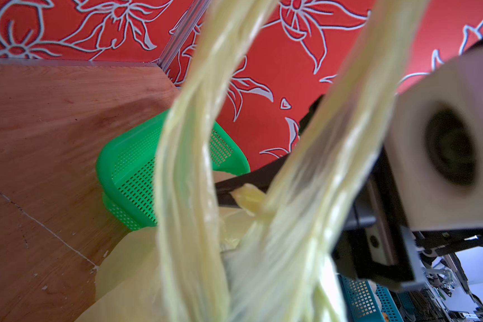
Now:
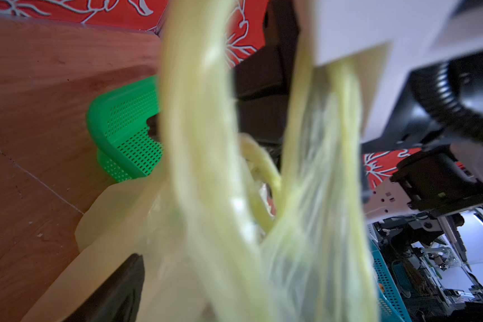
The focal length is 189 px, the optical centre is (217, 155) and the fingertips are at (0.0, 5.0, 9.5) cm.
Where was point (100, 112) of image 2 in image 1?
[110, 156]
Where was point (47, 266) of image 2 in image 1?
out of view
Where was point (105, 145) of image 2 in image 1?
[110, 190]
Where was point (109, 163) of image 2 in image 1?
[114, 206]
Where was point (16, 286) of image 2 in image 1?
out of view
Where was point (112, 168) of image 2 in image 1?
[117, 211]
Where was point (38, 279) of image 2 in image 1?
out of view
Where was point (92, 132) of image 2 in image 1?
[101, 177]
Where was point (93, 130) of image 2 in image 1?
[101, 175]
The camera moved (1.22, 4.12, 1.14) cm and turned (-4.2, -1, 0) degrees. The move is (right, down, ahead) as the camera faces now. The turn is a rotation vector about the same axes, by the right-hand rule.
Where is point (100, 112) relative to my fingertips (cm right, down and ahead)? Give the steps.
Match in image 1: (110, 156)
Lens distortion: small, but non-square pixels can throw off triangulation
Estimated depth ≈ 27.0 cm
Right of the camera ≈ -16.8 cm
Down from the camera ≈ -5.8 cm
From the fingertips = (right, down, depth) - fingertips = (-16.8, -5.8, 27.0) - (0.0, 5.0, 9.5) = (-16.8, -10.8, 17.5) cm
Would the fingertips close on that exact spot? no
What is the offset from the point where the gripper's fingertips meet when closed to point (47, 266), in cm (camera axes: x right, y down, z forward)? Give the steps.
Match in image 1: out of view, so can't triangulate
Estimated depth ≈ 22.0 cm
Right of the camera ≈ -19.9 cm
Down from the camera ≈ 12.2 cm
From the fingertips = (right, down, depth) - fingertips = (-19.9, 12.2, 22.0) - (0.0, 5.0, 9.5) = (-19.9, 7.2, 12.5) cm
Would the fingertips close on that exact spot? no
